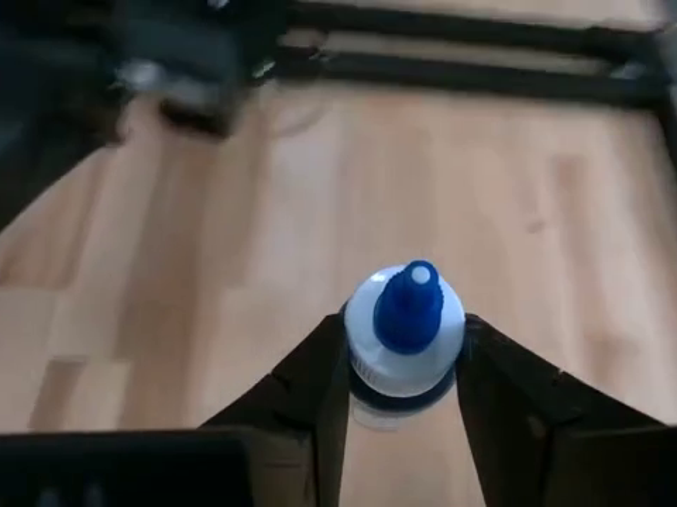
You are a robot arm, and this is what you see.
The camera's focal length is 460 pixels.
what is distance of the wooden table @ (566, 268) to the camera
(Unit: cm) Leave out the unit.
29.7
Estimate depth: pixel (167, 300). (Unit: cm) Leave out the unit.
27.5
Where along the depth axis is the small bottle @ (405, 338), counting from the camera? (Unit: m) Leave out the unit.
0.091
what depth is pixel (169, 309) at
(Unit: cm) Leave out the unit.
27.3
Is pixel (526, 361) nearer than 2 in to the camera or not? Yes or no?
no
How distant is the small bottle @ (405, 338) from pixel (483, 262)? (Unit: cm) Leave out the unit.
22.1
